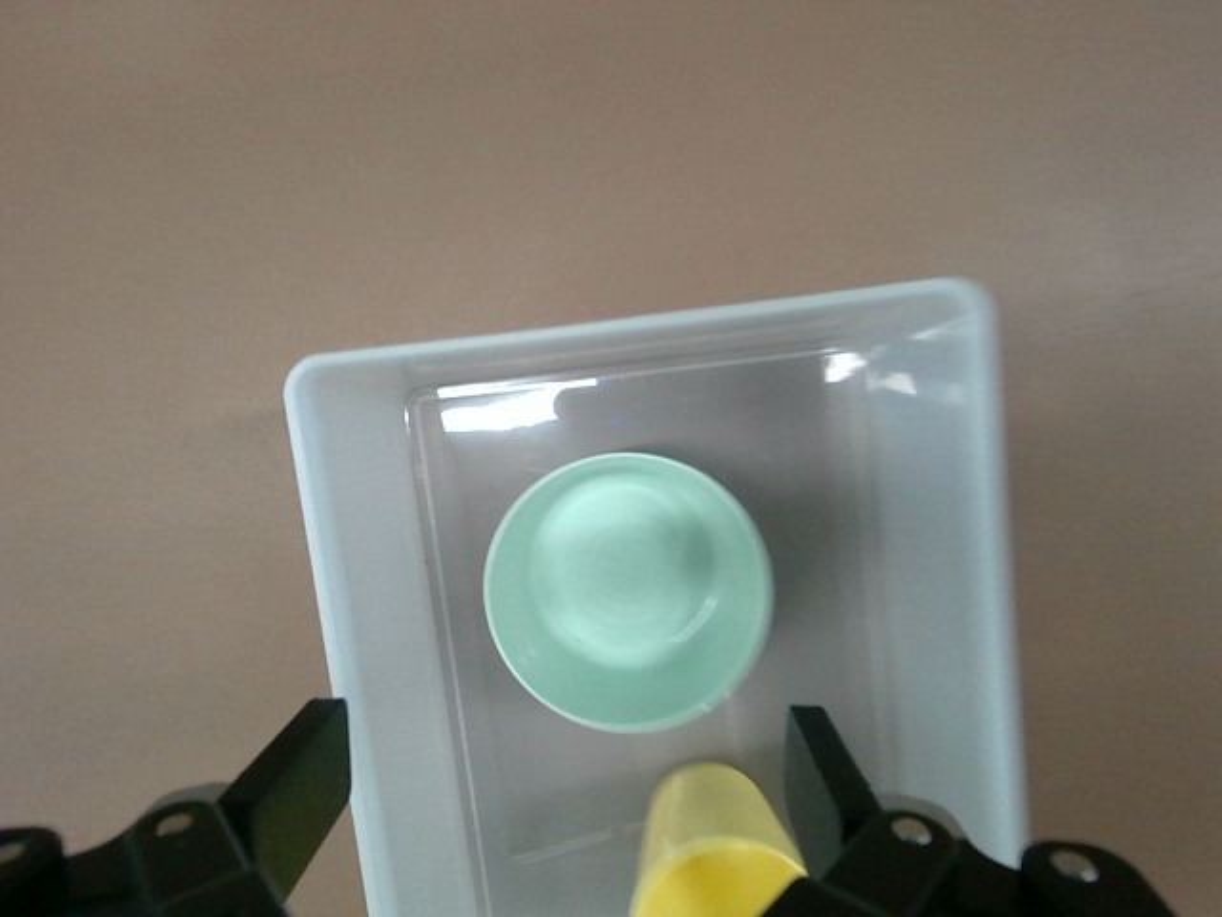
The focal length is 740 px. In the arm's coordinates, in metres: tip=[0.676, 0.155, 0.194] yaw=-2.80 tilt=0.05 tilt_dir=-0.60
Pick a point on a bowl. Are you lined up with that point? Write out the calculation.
Bowl: pixel (625, 587)
Where the gripper would land: (608, 577)
Offset right in the picture ~ 0.008 m
Offset up in the picture ~ -0.005 m
Picture right, in the arm's axes = (cos(yaw), sin(yaw)) = (cos(-2.80), sin(-2.80)) = (-0.942, -0.335)
Picture up, in the arm's axes = (-sin(yaw), cos(yaw)) = (0.335, -0.942)
Move = offset right * picture right + offset up * picture up = 0.008 * (-0.942, -0.335) + (-0.005) * (0.335, -0.942) = (-0.009, 0.002) m
Goal = tip + move = (0.676, 0.155) + (-0.009, 0.002) = (0.667, 0.157) m
Distance to move = sqrt((-0.009)**2 + 0.002**2) = 0.009 m
Lined up (within 0.02 m)? 0.009 < 0.02, so yes
